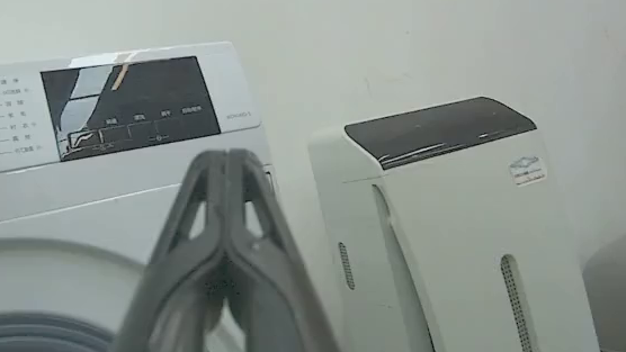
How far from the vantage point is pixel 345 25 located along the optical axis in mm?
1277

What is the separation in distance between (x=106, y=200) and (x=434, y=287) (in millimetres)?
549

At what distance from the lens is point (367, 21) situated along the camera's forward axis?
131.1cm

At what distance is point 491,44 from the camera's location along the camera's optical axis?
59.35 inches

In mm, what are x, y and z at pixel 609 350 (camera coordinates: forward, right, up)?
(1494, 724, -428)

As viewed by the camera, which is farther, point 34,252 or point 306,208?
point 306,208

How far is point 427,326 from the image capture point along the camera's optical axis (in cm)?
87.3

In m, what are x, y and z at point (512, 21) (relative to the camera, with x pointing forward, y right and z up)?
(1.556, 0.537, 0.423)

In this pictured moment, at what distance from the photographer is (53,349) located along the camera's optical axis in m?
0.432

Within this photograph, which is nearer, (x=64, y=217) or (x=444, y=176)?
(x=64, y=217)

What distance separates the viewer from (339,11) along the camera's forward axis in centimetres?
127.3

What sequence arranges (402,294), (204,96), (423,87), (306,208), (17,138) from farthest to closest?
(423,87) > (306,208) > (402,294) > (204,96) > (17,138)

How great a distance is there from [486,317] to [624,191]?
1.065 metres

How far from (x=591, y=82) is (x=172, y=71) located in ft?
4.976

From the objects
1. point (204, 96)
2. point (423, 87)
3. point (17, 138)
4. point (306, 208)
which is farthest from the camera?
point (423, 87)

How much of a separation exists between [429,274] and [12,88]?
0.633m

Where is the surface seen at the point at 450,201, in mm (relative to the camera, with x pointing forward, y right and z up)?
(900, 209, -38)

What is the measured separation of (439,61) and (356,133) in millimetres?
598

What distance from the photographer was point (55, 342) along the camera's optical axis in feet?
1.426

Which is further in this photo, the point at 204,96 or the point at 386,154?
the point at 386,154

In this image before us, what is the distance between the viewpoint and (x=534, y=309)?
965 mm

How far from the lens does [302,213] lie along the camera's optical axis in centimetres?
114.6
